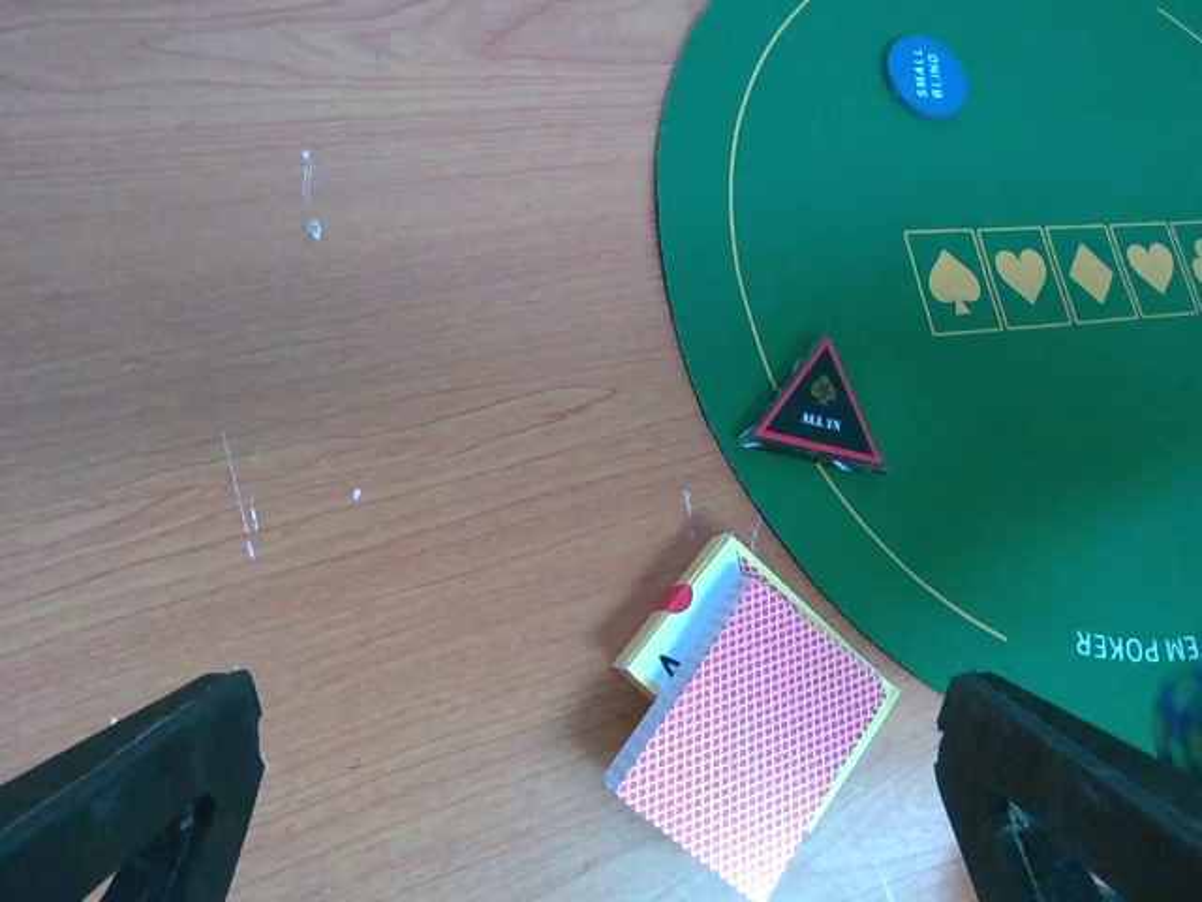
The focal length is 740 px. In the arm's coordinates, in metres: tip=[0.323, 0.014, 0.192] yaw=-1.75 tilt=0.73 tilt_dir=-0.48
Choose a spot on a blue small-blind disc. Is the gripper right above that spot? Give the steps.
Blue small-blind disc: pixel (928, 79)
Going straight down, the gripper lands at: (472, 673)
Error right in the image ≈ 0.224 m
Error up in the image ≈ 0.297 m
Image right, in the arm's axes = (cos(yaw), sin(yaw)) = (cos(-1.75), sin(-1.75)) = (-0.178, -0.984)
Image up, in the arm's axes = (-sin(yaw), cos(yaw)) = (0.984, -0.178)
Move = error right × image right + error up × image up = 0.224 × (-0.178, -0.984) + 0.297 × (0.984, -0.178) = (0.252, -0.273) m
New position = tip + move = (0.323, 0.014) + (0.252, -0.273) = (0.575, -0.259) m
Length of the move = √(0.252² + (-0.273)²) = 0.372 m
Lined up (within 0.02 m)? 0.372 ≥ 0.02, so no
